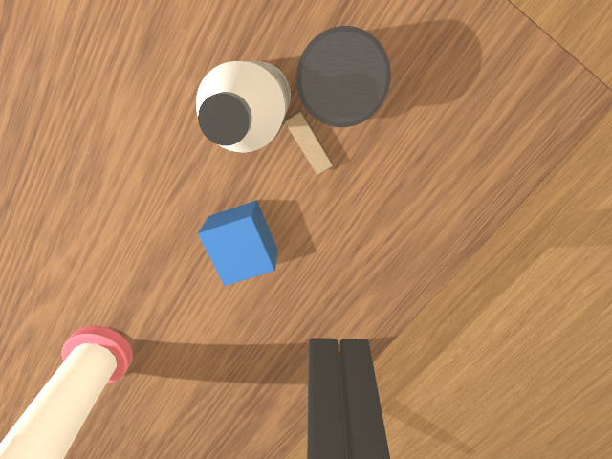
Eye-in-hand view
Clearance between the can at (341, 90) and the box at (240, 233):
12.5 centimeters
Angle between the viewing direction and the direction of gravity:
24°
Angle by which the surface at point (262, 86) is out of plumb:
26°
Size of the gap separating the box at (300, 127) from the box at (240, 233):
7.9 centimeters
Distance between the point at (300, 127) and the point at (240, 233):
13.0 centimeters
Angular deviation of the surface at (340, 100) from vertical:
90°
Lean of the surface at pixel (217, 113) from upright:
90°
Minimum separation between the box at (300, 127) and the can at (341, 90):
1.2 centimeters
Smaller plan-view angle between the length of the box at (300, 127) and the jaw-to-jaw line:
58°
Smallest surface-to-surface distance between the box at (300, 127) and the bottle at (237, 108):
0.4 centimeters
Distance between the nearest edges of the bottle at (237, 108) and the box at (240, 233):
8.6 centimeters
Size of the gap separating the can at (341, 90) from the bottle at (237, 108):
1.1 centimeters
